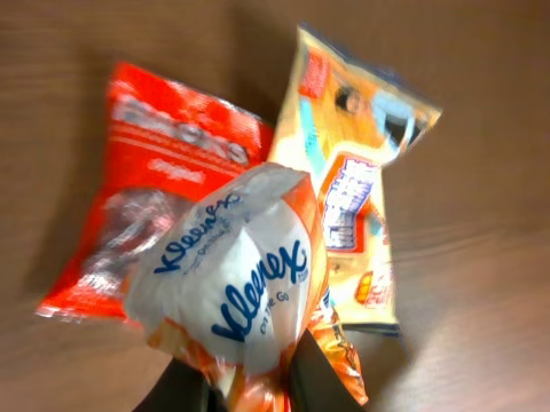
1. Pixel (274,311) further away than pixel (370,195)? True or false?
False.
